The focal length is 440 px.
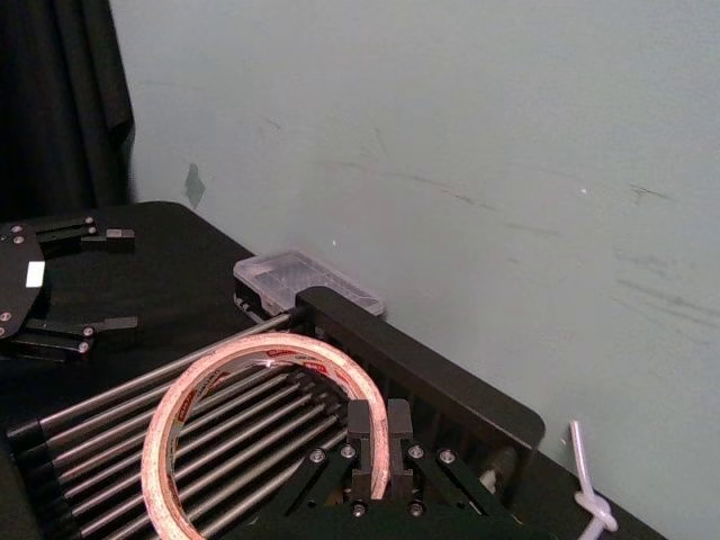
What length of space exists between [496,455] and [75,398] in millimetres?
335

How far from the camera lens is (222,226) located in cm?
68.9

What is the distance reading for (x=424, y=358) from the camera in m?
0.31

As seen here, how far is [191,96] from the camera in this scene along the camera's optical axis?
0.65 m

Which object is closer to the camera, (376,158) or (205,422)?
(205,422)

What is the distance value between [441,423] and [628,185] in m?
0.20

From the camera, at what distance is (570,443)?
34.7 centimetres

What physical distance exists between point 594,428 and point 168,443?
11.90 inches

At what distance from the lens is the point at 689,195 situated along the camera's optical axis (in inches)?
9.96

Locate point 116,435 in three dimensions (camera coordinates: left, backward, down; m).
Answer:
(0.159, -0.284, 0.104)

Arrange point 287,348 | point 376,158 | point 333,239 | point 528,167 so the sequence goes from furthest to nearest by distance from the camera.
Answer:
point 333,239
point 376,158
point 528,167
point 287,348

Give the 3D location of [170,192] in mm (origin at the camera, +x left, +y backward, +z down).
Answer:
(347, -798, -151)

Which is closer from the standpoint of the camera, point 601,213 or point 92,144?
point 601,213

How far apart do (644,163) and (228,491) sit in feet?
1.09

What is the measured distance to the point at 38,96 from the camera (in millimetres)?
786

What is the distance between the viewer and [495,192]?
34.0 centimetres

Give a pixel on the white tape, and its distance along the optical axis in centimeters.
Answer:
(276,345), 19.3 centimeters

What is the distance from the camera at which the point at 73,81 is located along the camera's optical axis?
2.585ft
